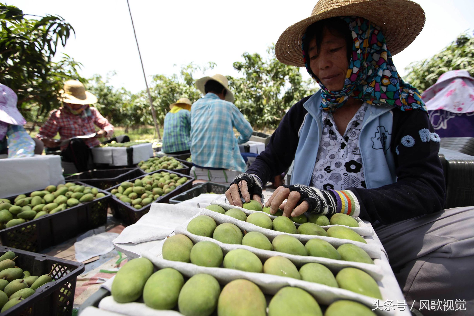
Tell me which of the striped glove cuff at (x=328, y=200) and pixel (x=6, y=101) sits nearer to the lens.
striped glove cuff at (x=328, y=200)
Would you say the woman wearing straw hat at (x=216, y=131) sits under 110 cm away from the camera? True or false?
false
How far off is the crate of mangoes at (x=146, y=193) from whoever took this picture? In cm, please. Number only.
143
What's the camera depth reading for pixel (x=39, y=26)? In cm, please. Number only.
165
